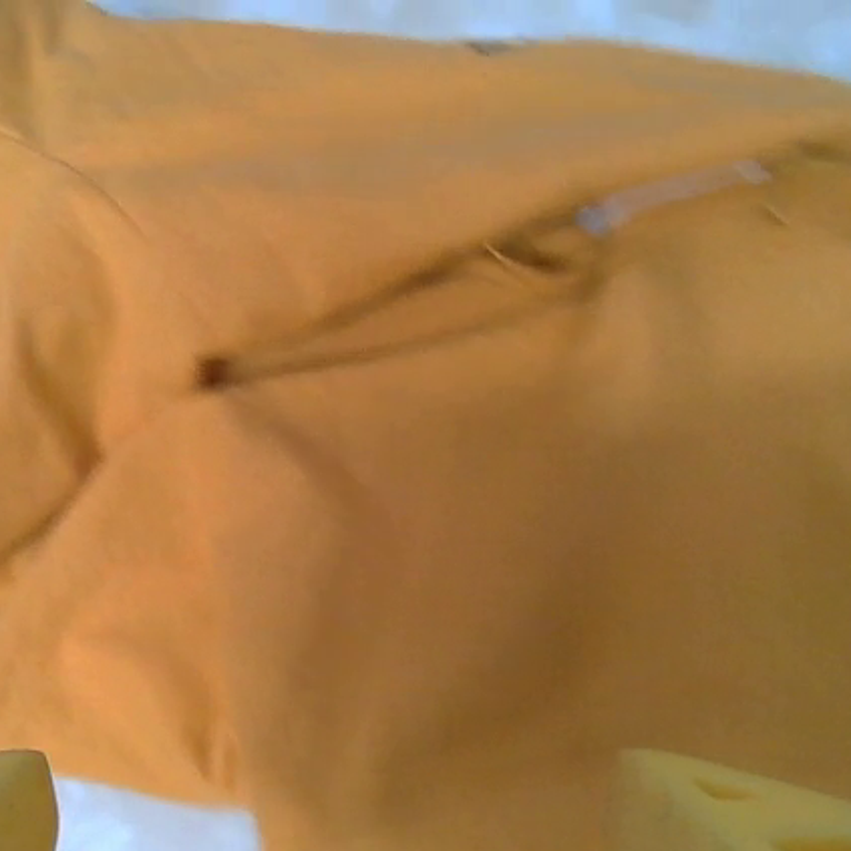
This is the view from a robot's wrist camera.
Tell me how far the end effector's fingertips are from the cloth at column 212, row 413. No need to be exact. 6 inches
